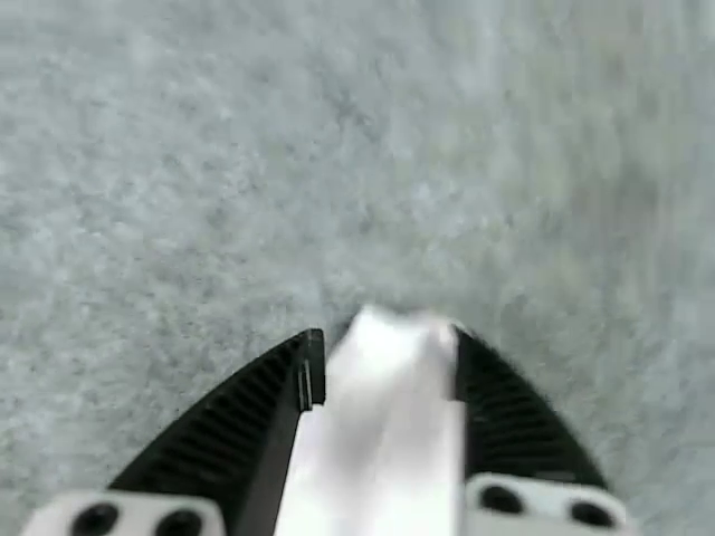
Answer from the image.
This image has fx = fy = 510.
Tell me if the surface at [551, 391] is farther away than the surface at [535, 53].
yep

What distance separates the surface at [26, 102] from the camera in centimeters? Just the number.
12.4

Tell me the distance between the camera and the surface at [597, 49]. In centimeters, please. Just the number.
13.4

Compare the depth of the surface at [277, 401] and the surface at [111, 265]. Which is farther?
surface at [111, 265]

